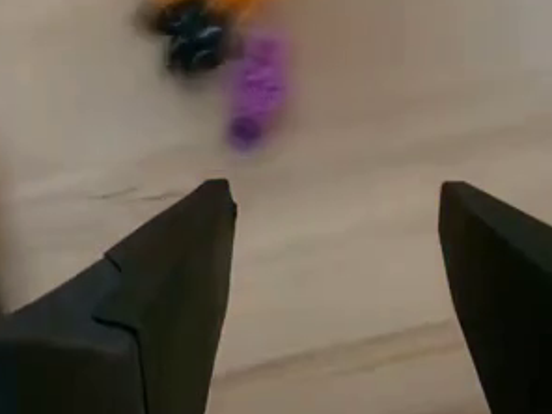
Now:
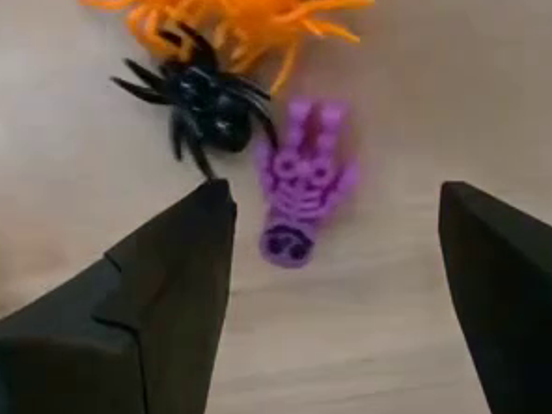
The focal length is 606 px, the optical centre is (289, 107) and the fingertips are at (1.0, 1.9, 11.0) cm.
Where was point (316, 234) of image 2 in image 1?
[265, 125]
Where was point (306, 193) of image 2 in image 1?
[261, 93]
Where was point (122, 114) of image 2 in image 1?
[127, 42]
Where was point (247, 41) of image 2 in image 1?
out of view
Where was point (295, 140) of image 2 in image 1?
[256, 55]
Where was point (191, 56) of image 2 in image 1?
out of view
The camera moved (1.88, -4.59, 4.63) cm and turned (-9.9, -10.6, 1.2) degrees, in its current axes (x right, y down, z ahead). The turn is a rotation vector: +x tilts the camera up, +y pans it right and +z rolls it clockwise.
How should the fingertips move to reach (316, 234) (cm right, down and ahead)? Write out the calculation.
Match in image 1: (265, 125)
Lens distortion: small
With the camera's turn undone = (265, 125) rotated by (9.9, 10.6, -1.2) degrees = (378, 18)
Shift in y = 18 − 234 = -216 px
Pixels from centre = 18 − 107 = -89 px
Depth = (focal length × move down − pixels from centre × move ahead) ÷ shift = (606 × (-4.59) − (-89) × 4.63) ÷ (-216) = (-2781.54 − (-412.07)) ÷ (-216) = -2369.47 ÷ (-216) = 11.0 cm
Right of the camera = (x − centre x) × depth ÷ focal length = (316 − 289) × 11.0 ÷ 606 = 0.5 cm
Down from the camera = (y − centre y) × depth ÷ focal length = (234 − 107) × 11.0 ÷ 606 = 2.3 cm
From the fingertips = (right, down, depth) − fingertips = (0.5, 2.3, 11.0) − (1.0, 1.9, 11.0) = (-0.5, 0.4, 0.0) cm
Between the fingers? yes
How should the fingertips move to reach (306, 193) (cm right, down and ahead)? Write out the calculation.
Match in image 1: (261, 93)
Lens distortion: small
With the camera's turn undone = (261, 93) rotated by (9.9, 10.6, -1.2) degrees = (373, -15)
Shift in y = -15 − 193 = -208 px
Pixels from centre = -15 − 107 = -122 px
Depth = (focal length × move down − pixels from centre × move ahead) ÷ shift = (606 × (-4.59) − (-122) × 4.63) ÷ (-208) = (-2781.54 − (-564.86)) ÷ (-208) = -2216.68 ÷ (-208) = 10.7 cm
Right of the camera = (x − centre x) × depth ÷ focal length = (306 − 289) × 10.7 ÷ 606 = 0.3 cm
Down from the camera = (y − centre y) × depth ÷ focal length = (193 − 107) × 10.7 ÷ 606 = 1.5 cm
From the fingertips = (right, down, depth) − fingertips = (0.3, 1.5, 10.7) − (1.0, 1.9, 11.0) = (-0.7, -0.4, -0.3) cm
Between the fingers? yes
